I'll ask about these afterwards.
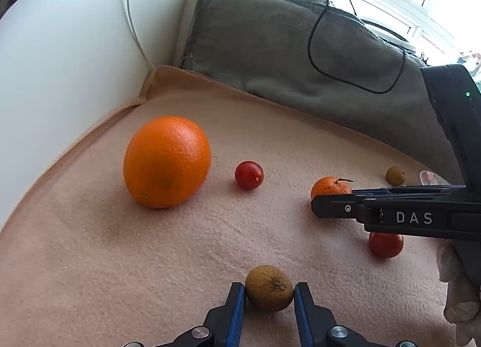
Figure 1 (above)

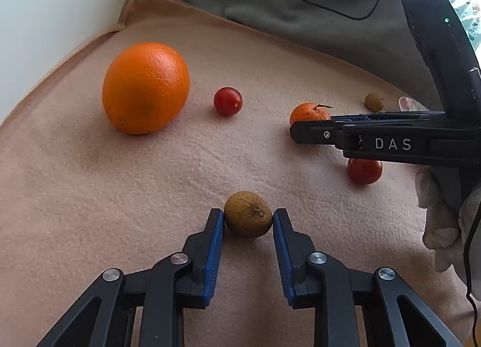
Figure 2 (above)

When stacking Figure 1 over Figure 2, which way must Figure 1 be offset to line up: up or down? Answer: up
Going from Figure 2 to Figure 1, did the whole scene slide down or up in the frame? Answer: down
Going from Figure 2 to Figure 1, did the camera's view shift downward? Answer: no
